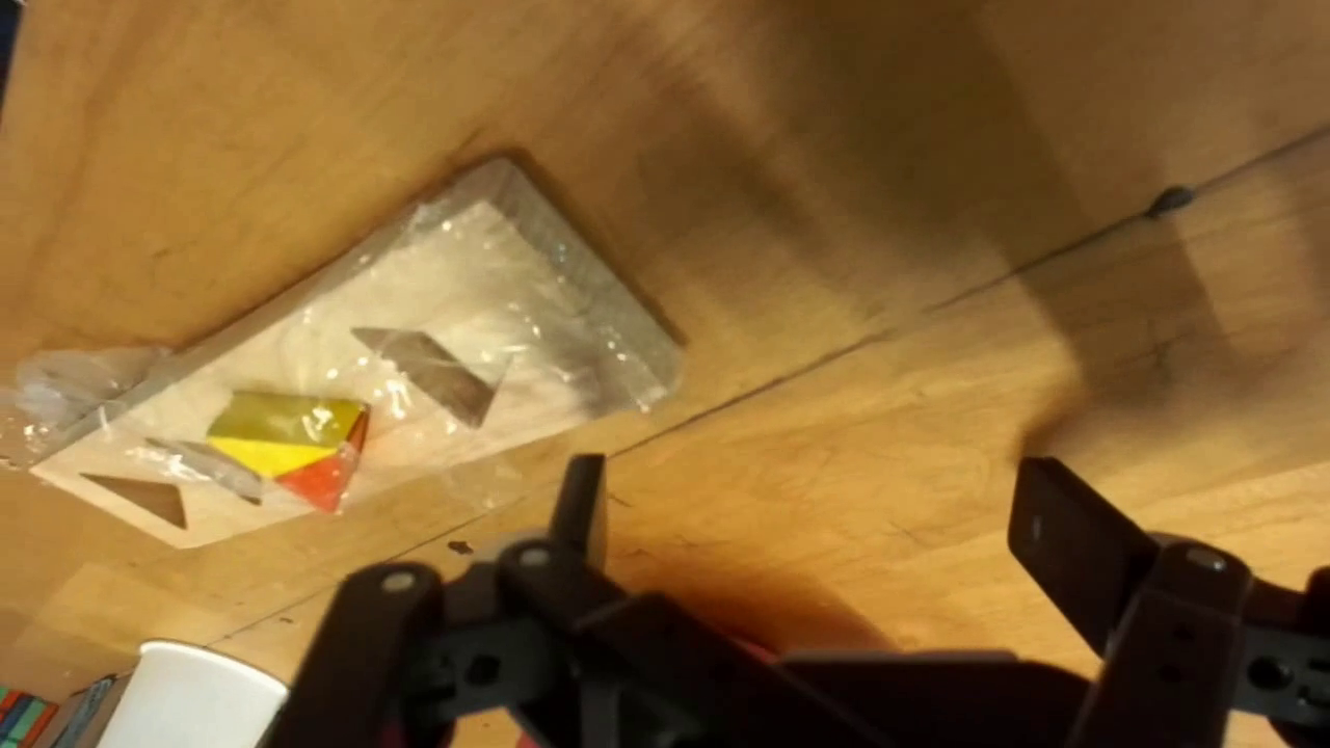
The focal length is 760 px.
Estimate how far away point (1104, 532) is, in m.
0.127
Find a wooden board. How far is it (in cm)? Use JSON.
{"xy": [478, 278], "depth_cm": 13.7}
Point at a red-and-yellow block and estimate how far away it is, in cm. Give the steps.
Location: (293, 434)
Endpoints: (227, 406), (358, 463)
Span in pixels = √((358 − 227)² + (463 − 406)²) = 143 px
Physical span ≈ 3.2 cm
Depth = focal length × physical span ÷ span in pixels = 760 × 3.2 ÷ 143 = 17.0 cm
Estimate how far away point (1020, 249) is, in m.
0.126
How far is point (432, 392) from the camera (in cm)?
16.4
